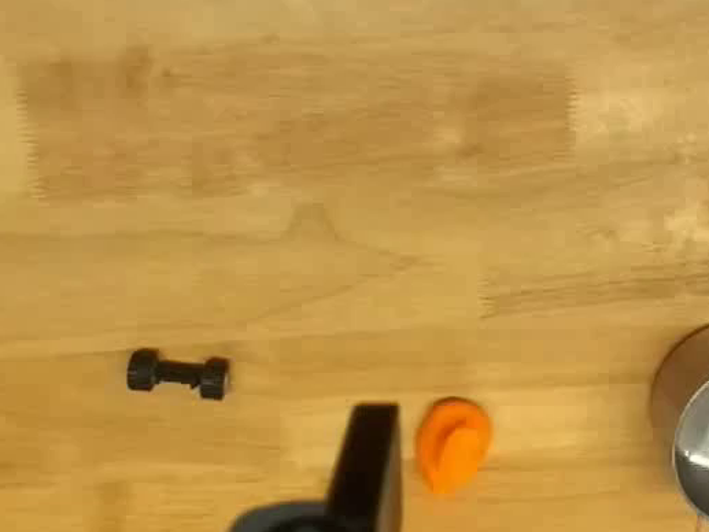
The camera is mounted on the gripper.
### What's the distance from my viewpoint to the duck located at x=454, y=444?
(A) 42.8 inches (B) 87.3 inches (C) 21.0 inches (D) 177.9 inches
C

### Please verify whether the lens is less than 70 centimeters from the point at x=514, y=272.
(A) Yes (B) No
A

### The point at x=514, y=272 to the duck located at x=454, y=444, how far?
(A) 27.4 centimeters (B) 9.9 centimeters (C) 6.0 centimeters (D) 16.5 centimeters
B

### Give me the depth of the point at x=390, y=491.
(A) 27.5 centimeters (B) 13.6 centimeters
B

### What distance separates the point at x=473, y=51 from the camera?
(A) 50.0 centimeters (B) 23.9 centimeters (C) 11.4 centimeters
A

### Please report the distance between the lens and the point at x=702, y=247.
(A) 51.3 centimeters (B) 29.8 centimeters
A

